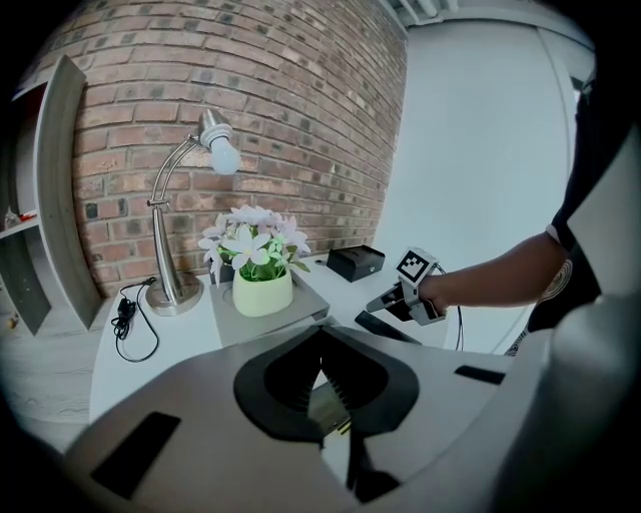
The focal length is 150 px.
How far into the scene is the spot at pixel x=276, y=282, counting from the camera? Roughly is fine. The depth is 11 in.
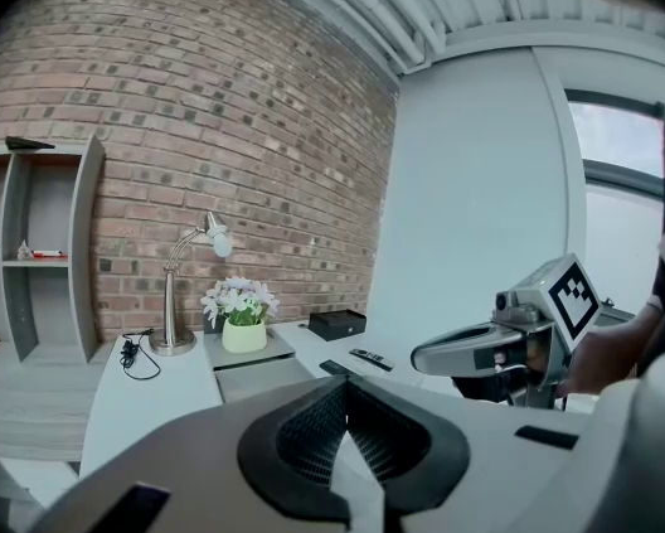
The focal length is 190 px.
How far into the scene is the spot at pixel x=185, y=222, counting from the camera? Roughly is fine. The depth is 22 in.
